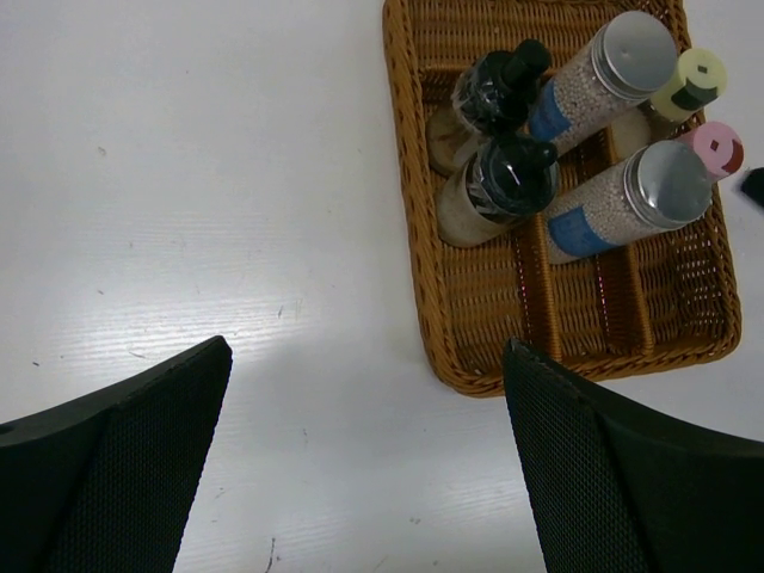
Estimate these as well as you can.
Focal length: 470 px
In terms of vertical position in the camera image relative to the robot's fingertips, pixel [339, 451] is further down.
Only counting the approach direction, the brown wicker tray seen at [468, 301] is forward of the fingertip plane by 0.180 metres.
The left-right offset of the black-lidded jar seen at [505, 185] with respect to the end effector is 0.089 metres right.
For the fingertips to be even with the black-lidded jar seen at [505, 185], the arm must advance 0.178 metres.
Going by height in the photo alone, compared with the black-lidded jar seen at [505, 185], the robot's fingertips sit lower.
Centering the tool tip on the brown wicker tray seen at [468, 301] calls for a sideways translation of 0.082 metres right.
